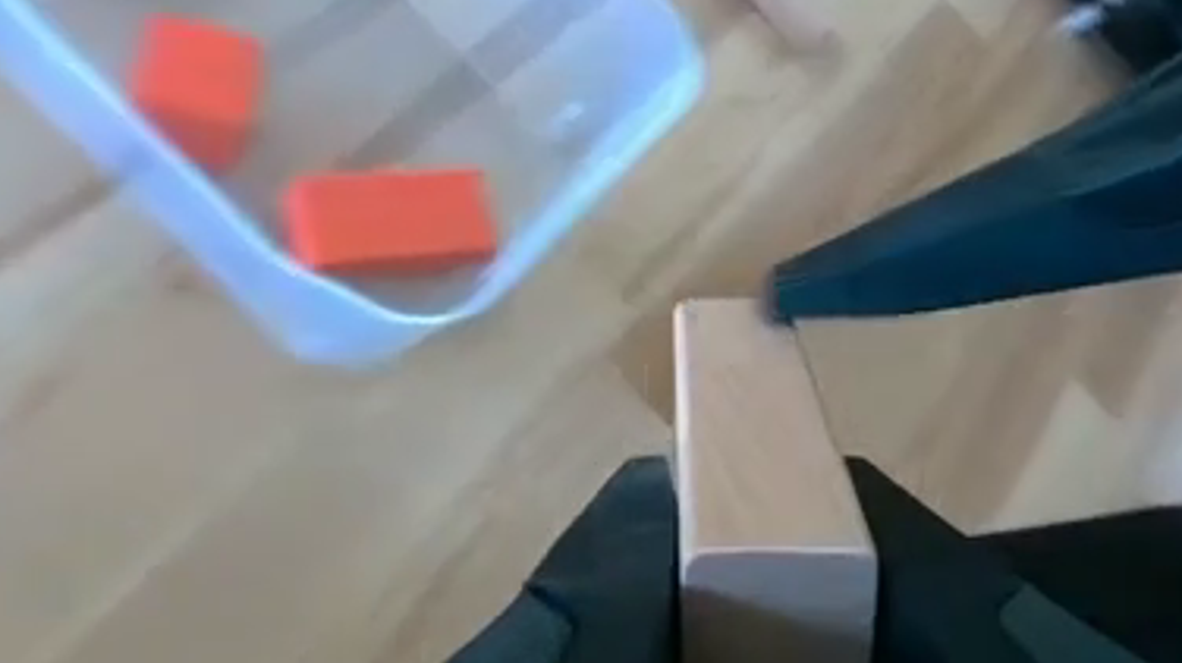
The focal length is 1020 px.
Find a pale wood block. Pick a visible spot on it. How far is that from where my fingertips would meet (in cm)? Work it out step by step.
Where the fingertips would meet: pixel (749, 515), depth ≈ 11.0 cm
Pale wood block: pixel (765, 582), depth ≈ 7.7 cm
Ahead = object depth − fingertip depth = 7.7 − 11.0 = -3.3 cm
Right of the fingertips ≈ -0.2 cm
Down from the fingertips ≈ -0.1 cm
Straight-line distance = √(ahead² + right² + down²) = √((-3.3)² + (-0.2)² + (-0.1)²) = 3.3 cm
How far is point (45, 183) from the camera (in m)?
0.288
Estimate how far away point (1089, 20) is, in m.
0.549
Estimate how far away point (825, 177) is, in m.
0.432
